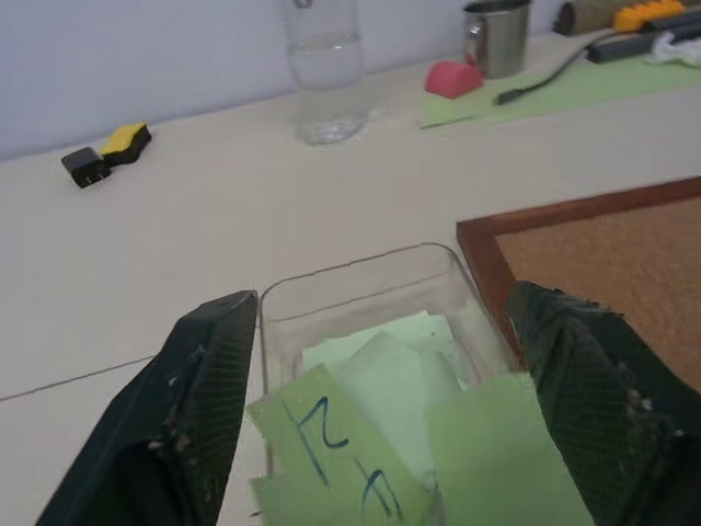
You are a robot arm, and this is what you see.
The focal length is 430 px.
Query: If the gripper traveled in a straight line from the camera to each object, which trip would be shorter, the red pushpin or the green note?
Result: The green note
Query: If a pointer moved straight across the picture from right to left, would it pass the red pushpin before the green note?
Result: Yes
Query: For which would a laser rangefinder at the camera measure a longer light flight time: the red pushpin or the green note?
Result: The red pushpin
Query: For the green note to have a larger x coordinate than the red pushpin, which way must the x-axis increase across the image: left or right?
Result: Left
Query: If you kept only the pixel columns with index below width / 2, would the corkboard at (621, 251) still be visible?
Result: No
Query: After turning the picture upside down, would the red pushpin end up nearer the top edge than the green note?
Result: No
